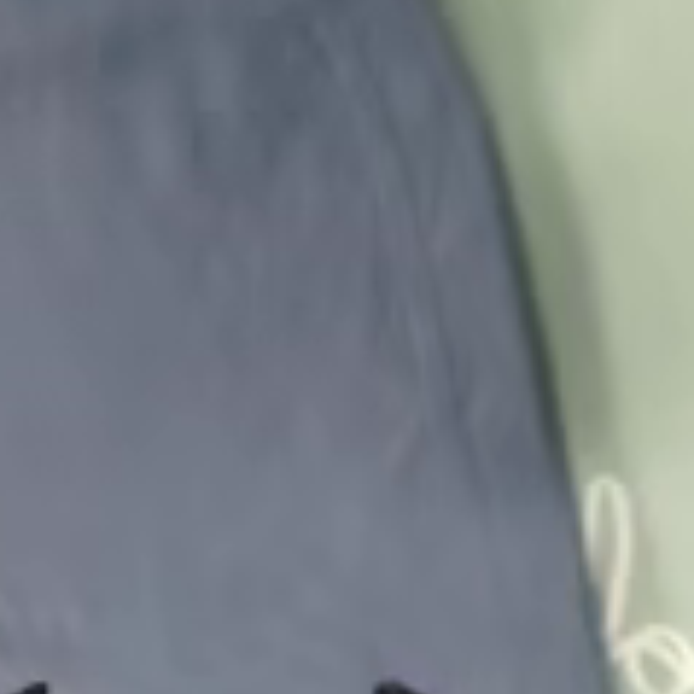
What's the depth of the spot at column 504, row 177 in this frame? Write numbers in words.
Twenty centimetres
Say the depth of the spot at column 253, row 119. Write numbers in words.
Twenty-three centimetres
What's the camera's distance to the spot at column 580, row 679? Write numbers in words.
Twenty-two centimetres
